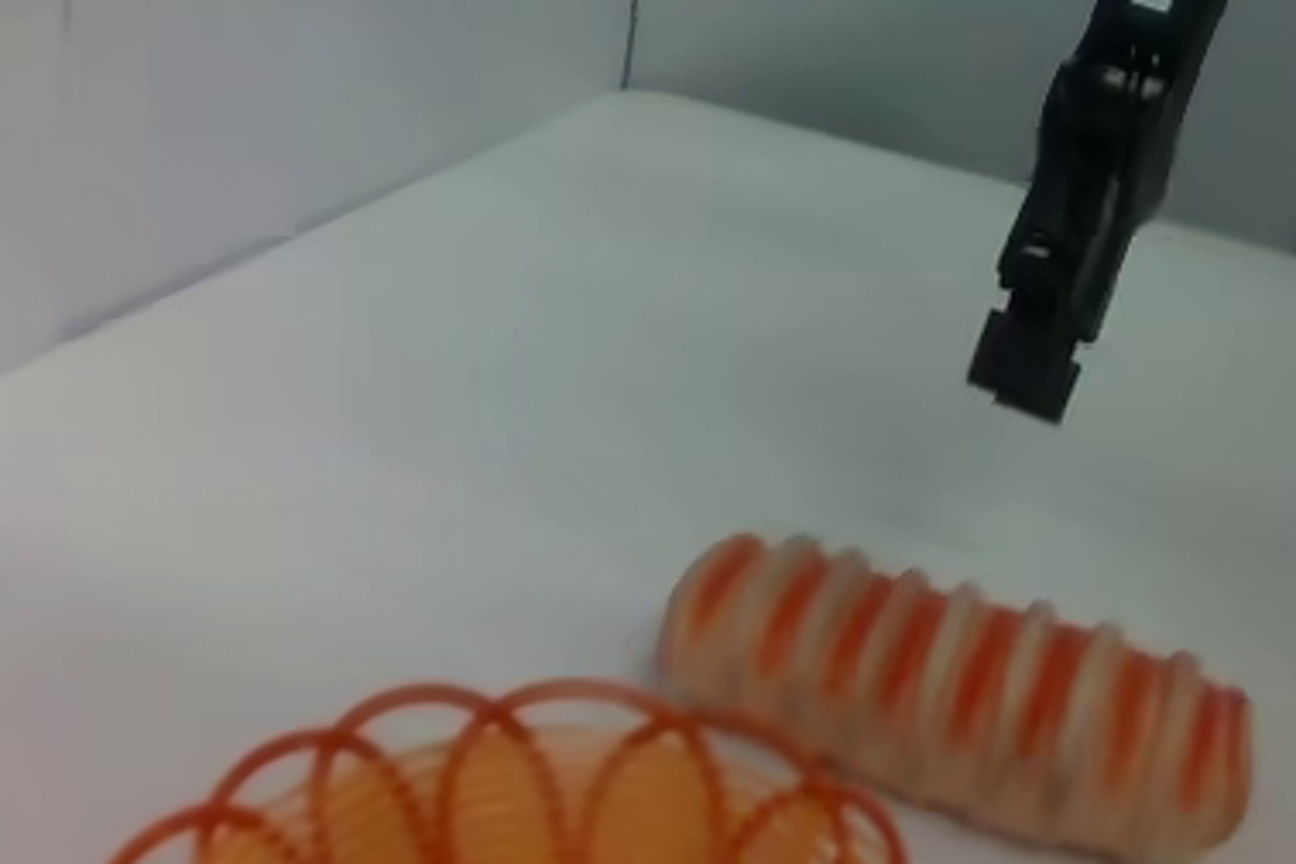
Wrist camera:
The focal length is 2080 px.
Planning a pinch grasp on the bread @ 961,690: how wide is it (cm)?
Roughly 5 centimetres.

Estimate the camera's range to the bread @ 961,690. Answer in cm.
I'd estimate 47 centimetres.

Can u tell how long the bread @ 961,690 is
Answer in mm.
137 millimetres or so.

